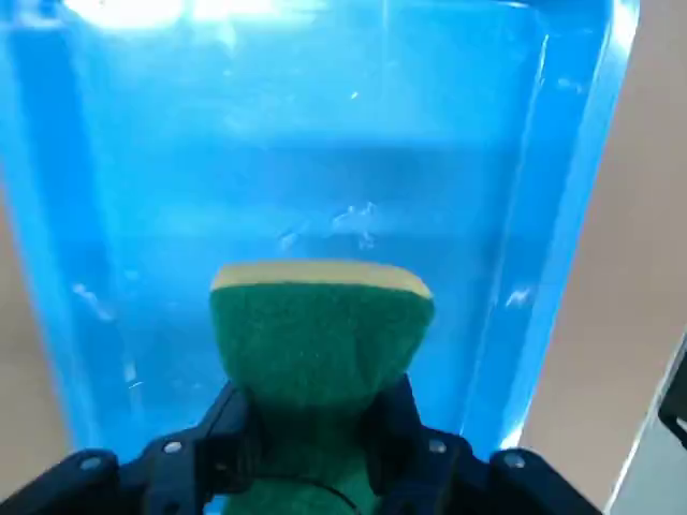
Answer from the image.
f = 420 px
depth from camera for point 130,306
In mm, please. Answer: Approximately 228 millimeters
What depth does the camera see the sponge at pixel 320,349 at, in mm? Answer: Approximately 114 millimeters
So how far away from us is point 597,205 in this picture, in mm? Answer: Approximately 231 millimeters
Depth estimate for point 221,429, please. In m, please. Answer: Approximately 0.106 meters
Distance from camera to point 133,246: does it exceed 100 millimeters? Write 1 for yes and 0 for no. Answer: 1
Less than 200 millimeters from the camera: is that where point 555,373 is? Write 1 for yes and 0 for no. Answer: 0
